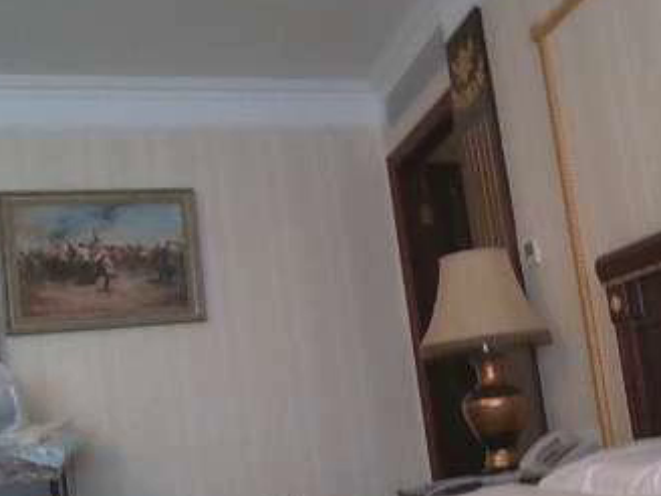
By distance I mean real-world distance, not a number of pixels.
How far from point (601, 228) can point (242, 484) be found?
6.666 ft

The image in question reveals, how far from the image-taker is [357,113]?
4.093 meters

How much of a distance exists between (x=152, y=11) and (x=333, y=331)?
1.552 m

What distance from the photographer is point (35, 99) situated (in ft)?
12.231

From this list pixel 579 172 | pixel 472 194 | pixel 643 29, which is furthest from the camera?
pixel 472 194

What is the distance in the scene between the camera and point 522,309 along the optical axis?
2.425m

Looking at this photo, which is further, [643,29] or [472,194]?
[472,194]

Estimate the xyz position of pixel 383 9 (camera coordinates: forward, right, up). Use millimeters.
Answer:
(3437, 236, 995)

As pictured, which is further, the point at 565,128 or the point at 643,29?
the point at 565,128

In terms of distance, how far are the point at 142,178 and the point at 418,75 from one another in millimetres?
1320

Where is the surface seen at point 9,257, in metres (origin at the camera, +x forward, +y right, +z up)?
(3.519, -1.327, -0.050)

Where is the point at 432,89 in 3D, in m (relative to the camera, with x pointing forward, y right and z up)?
(3.441, 0.443, 0.672)

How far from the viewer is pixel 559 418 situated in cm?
251.6

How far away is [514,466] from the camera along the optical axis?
2398mm

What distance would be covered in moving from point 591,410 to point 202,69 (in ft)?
7.823

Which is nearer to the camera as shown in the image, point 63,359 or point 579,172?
point 579,172

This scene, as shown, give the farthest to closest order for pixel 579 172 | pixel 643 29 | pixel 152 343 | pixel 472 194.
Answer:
pixel 152 343 → pixel 472 194 → pixel 579 172 → pixel 643 29

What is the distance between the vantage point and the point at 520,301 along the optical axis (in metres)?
2.440

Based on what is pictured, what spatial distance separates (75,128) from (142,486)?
5.252 ft

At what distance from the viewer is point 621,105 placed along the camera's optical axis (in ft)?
7.057

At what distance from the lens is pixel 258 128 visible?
394.5 cm

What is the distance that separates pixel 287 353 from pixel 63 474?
1.133 meters

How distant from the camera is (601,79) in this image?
2.237 metres
